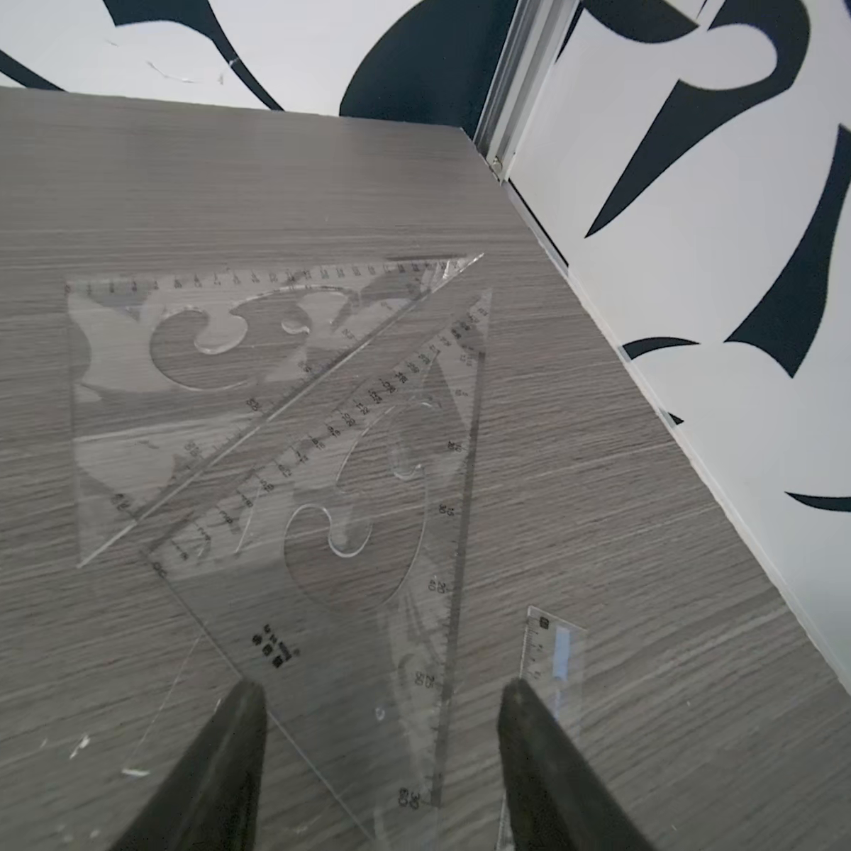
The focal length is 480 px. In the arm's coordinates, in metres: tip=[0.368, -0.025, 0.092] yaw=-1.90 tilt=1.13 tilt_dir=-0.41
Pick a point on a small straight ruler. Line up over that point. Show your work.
Small straight ruler: at (553, 664)
Where the gripper would land: (357, 748)
Gap right in the image ≈ 0.076 m
Gap up in the image ≈ 0.029 m
Image right, in the arm's axes = (cos(yaw), sin(yaw)) = (cos(-1.90), sin(-1.90)) = (-0.323, -0.946)
Image up, in the arm's axes = (-sin(yaw), cos(yaw)) = (0.946, -0.323)
Move = gap right · image right + gap up · image up = 0.076 · (-0.323, -0.946) + 0.029 · (0.946, -0.323) = (0.003, -0.081) m
Target = tip + move = (0.368, -0.025) + (0.003, -0.081) = (0.371, -0.106) m
Length of the move = √(0.003² + (-0.081)²) = 0.081 m
Lined up before moving (within 0.02 m)? 0.081 ≥ 0.02, so no
